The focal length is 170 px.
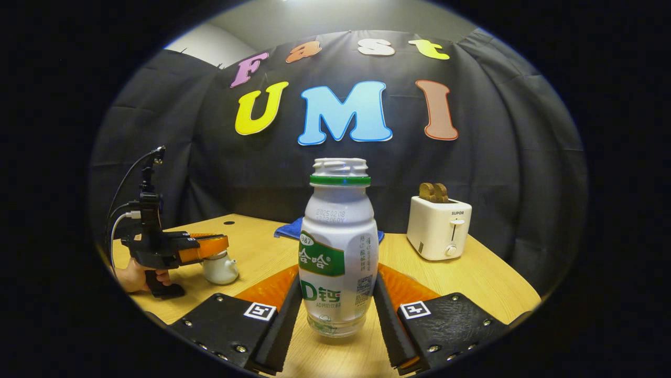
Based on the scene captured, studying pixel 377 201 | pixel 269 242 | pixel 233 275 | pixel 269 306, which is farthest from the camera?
pixel 377 201

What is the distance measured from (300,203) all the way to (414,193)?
44.8cm

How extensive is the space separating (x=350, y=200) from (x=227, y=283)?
1.072ft

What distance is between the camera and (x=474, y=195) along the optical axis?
47.8cm

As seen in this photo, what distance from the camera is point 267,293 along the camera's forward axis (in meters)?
0.082

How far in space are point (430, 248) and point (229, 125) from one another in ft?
3.541

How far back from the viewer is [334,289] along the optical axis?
0.086 m

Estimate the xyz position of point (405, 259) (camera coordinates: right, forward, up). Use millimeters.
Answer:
(181, 378, -196)

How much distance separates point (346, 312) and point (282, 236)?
0.493 metres

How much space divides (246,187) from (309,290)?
778 mm

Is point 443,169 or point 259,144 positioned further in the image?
point 259,144

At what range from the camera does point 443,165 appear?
1.679ft

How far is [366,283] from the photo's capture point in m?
0.094

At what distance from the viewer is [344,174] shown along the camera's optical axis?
0.296 ft

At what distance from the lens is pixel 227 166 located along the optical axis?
75.6 centimetres

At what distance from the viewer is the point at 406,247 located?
0.452 m

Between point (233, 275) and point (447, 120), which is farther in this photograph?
point (447, 120)

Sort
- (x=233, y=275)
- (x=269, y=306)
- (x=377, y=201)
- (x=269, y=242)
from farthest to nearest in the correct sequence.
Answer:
(x=377, y=201) → (x=269, y=242) → (x=233, y=275) → (x=269, y=306)

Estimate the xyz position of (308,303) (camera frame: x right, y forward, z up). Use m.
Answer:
(-0.021, 0.100, -0.096)

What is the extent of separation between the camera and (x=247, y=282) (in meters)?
0.251

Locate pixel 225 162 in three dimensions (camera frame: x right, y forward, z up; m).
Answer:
(-0.606, 0.756, 0.188)

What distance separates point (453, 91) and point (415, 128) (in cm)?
31.5
